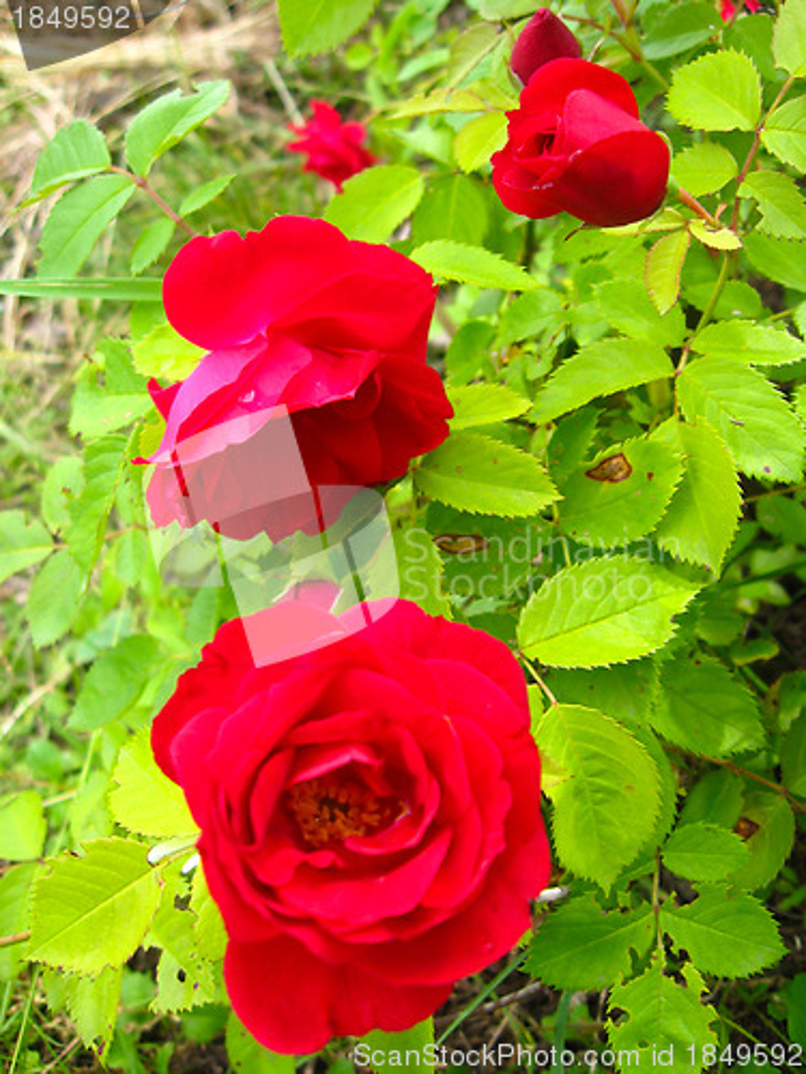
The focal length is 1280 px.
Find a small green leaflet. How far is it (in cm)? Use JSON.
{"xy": [598, 791], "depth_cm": 26.8}
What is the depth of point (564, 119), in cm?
24.8
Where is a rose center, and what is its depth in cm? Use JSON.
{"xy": [338, 808], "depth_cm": 22.9}
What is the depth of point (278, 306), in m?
0.24
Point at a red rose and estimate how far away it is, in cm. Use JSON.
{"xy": [360, 817], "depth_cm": 22.7}
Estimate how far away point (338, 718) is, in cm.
21.3
